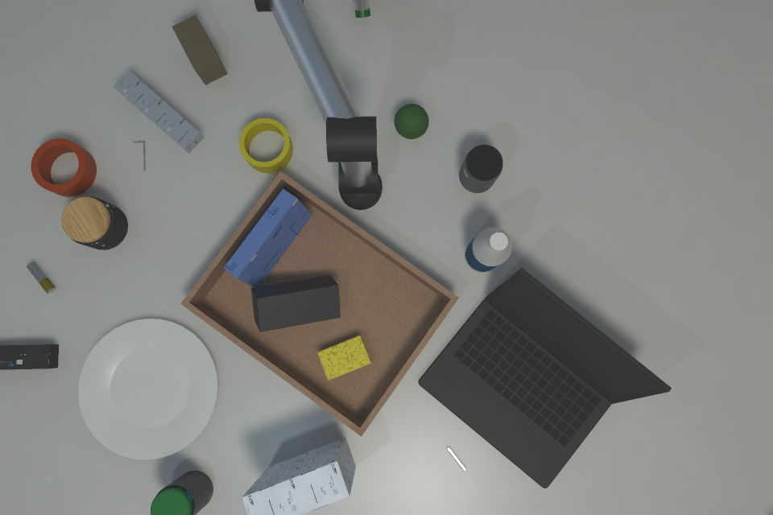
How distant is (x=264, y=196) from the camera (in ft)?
3.937

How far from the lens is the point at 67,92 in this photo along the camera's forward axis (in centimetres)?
129.9

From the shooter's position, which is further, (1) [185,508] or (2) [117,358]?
(2) [117,358]

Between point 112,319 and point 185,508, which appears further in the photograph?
point 112,319

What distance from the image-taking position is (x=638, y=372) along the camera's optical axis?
1065mm

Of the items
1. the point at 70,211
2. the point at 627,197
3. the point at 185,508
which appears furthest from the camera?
the point at 627,197

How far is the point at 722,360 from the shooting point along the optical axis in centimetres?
124.3

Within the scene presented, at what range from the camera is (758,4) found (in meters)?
1.328

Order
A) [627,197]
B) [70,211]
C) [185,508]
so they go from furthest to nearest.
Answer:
[627,197]
[70,211]
[185,508]

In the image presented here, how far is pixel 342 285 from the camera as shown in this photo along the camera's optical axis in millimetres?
1254

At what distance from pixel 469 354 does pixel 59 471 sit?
790 mm

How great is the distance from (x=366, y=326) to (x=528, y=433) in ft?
1.179

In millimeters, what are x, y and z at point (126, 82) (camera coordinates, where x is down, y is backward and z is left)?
(-337, -1264, 500)

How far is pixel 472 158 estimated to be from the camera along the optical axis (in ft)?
3.865

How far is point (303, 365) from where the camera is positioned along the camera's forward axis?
48.63 inches

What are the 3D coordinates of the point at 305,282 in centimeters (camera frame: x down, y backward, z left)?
(4.6, -119.3, 14.7)

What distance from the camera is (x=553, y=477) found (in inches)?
47.42

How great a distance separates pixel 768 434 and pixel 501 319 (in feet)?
1.777

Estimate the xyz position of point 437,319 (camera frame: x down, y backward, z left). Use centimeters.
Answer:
(11.2, -117.5, -9.2)

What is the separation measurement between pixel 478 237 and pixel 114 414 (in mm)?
745

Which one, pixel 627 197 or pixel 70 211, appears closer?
pixel 70 211

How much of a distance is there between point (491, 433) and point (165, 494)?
1.890 ft

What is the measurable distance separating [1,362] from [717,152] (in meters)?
1.415
